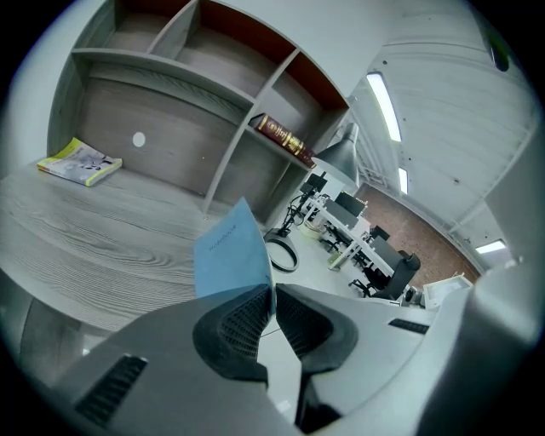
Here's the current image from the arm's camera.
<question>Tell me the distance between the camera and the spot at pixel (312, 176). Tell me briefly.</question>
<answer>Around 313 cm.</answer>
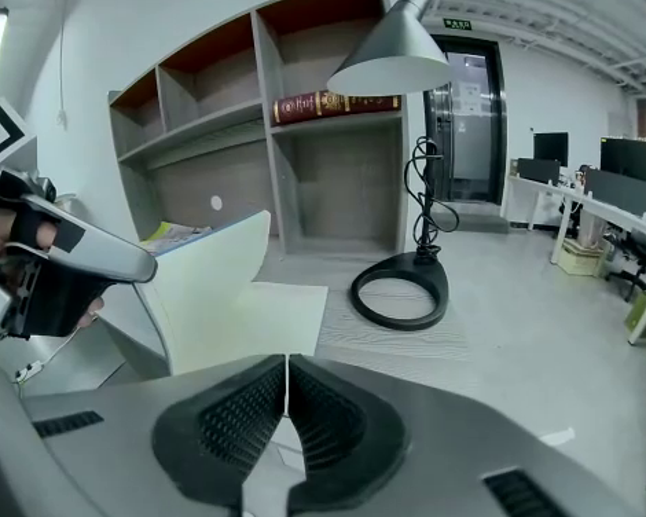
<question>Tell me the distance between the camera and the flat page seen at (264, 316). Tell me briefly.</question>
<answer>Around 28 cm.</answer>
